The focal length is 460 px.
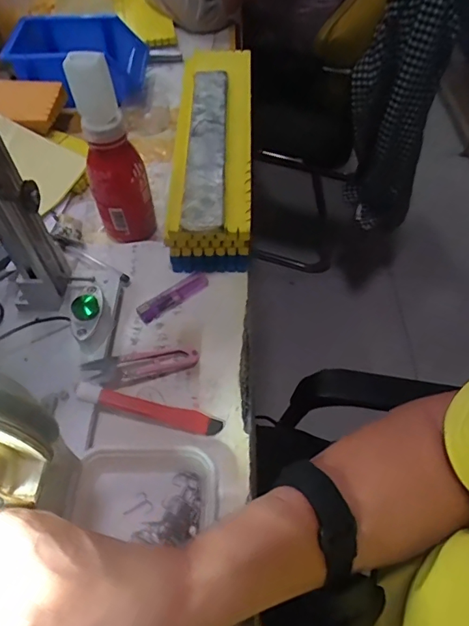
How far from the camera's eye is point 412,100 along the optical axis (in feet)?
3.161

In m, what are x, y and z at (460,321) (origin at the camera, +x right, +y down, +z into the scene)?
(0.833, 0.030, 1.712)

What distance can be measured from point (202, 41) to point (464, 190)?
3.170 feet

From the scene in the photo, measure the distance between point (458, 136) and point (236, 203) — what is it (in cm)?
155.4

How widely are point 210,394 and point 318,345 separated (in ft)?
3.863

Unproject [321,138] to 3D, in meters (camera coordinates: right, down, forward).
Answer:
(0.215, -0.431, 1.147)

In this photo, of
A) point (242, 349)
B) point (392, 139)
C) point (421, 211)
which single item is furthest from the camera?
point (421, 211)

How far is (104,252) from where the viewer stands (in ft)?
1.722

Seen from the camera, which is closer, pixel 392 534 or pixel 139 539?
pixel 392 534

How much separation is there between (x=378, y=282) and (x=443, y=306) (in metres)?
0.379

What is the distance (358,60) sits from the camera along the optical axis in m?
0.928

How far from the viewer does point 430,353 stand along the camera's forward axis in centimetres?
176.7

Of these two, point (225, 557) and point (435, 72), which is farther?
point (435, 72)

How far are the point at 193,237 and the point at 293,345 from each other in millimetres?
1146

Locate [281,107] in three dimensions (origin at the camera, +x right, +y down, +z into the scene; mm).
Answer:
(112, -491, 1112)

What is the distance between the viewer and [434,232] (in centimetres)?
153.9

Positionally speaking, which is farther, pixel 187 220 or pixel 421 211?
pixel 421 211

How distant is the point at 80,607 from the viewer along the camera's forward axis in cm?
19.7

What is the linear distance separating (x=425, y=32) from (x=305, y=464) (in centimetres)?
88.8

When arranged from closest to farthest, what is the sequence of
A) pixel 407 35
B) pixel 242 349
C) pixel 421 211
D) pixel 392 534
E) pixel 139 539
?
pixel 392 534 → pixel 139 539 → pixel 242 349 → pixel 407 35 → pixel 421 211

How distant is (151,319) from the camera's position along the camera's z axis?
18.29 inches

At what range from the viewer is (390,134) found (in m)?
1.010

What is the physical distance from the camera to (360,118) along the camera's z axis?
98.3 cm
